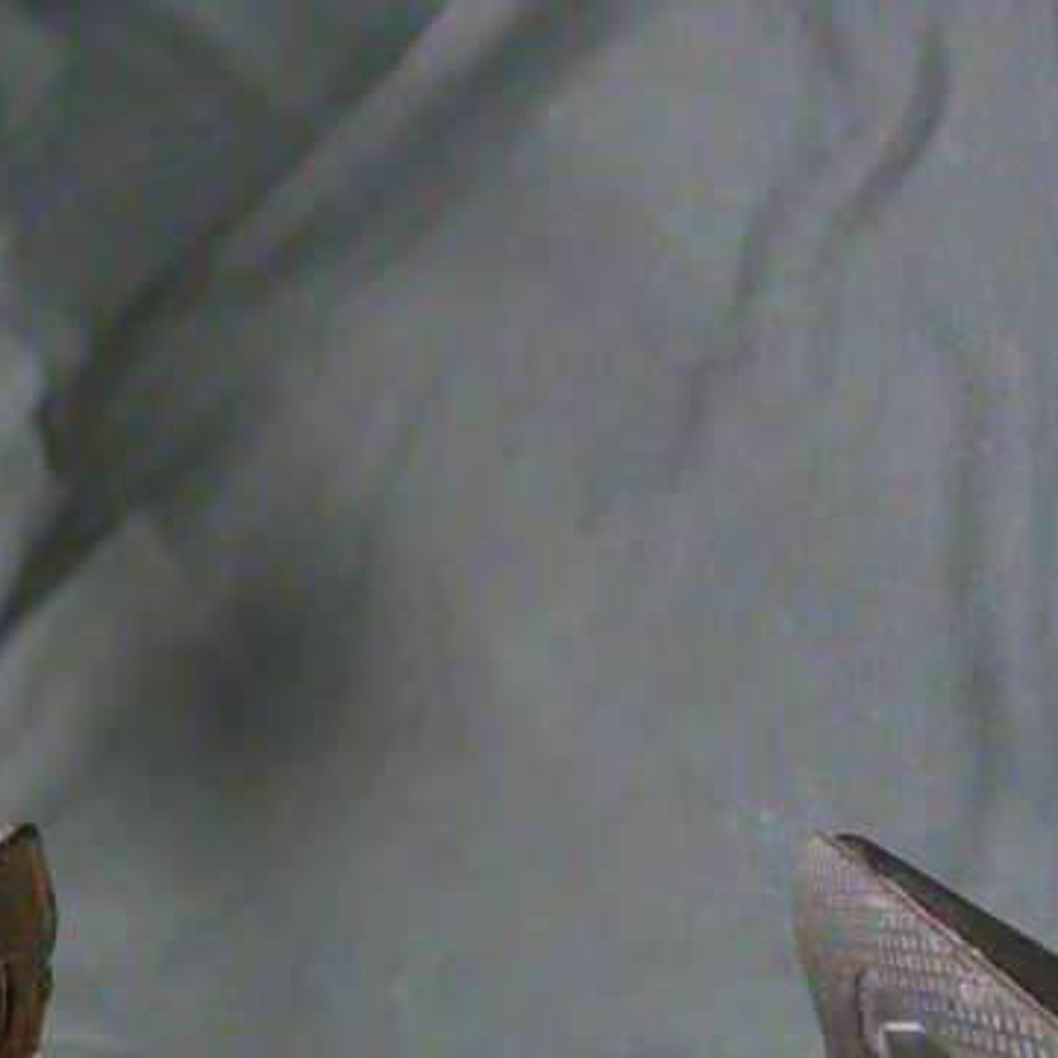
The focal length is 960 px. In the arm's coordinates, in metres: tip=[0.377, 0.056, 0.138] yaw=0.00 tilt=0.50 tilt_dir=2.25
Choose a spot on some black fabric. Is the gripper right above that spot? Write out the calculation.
Black fabric: pixel (418, 456)
Where the gripper would land: (644, 641)
Gap right in the picture ≈ -0.060 m
Gap up in the picture ≈ 0.045 m
Picture right, in the arm's axes = (cos(yaw), sin(yaw)) = (cos(0.00), sin(0.00)) = (1.000, 0.000)
Picture up, in the arm's axes = (-sin(yaw), cos(yaw)) = (0.000, 1.000)
Move = gap right * picture right + gap up * picture up = -0.060 * (1.000, 0.000) + 0.045 * (0.000, 1.000) = (-0.060, 0.045) m
New position = tip + move = (0.377, 0.056) + (-0.060, 0.045) = (0.317, 0.101) m
Distance to move = sqrt((-0.060)^2 + 0.045^2) = 0.075 m
Lined up (within 0.02 m)? 0.075 >= 0.02, so no
